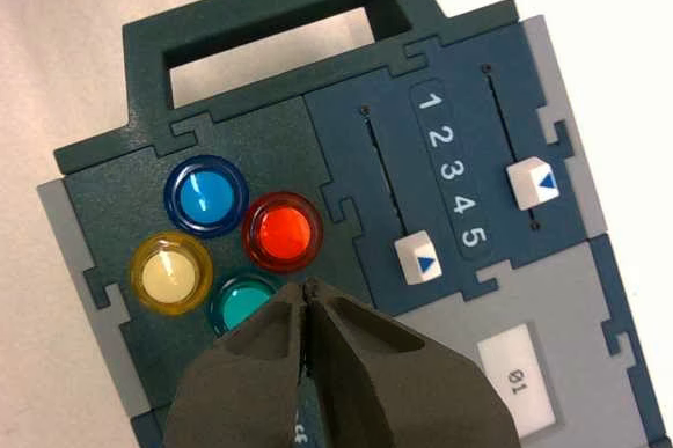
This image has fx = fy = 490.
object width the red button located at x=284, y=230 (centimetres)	3.2
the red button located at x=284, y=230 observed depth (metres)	0.194
